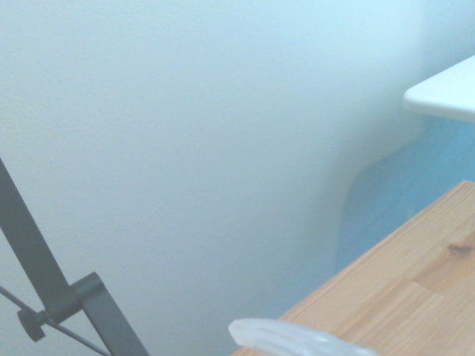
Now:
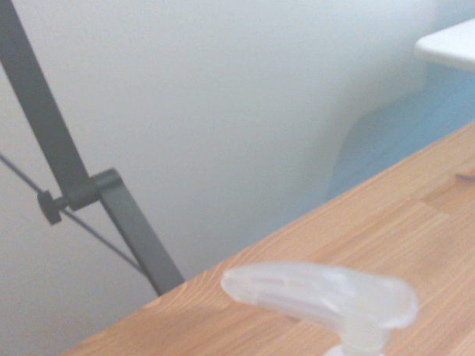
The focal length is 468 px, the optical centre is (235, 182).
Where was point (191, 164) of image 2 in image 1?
[185, 242]
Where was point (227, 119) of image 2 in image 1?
[217, 194]
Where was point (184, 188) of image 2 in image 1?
[181, 268]
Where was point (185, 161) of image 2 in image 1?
[179, 241]
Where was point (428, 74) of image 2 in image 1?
[421, 123]
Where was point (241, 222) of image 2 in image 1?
[246, 294]
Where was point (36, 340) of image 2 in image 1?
out of view
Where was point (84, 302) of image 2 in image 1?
out of view
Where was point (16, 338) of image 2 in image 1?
out of view
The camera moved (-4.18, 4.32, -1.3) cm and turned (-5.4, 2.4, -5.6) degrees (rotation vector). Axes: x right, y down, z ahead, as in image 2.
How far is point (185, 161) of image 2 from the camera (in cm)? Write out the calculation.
Match in image 1: (179, 241)
Lens distortion: small
Corrected for the turn = (179, 241) rotated by (5.4, -2.4, 5.6) degrees = (156, 190)
Parallax in x = 156 - 185 = -29 px
Pixels from centre = 156 - 235 = -79 px
Depth = (focal length · move right - pixels from centre · move ahead) / parallax = (468 · (-4.18) - (-79) · (-1.3)) / (-29) = (-1956.24 - 102.7) / (-29) = -2058.94 / (-29) = 71.0 cm
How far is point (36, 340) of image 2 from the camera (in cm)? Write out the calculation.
Match in image 1: out of view, so can't triangulate
Depth ≈ 73.0 cm
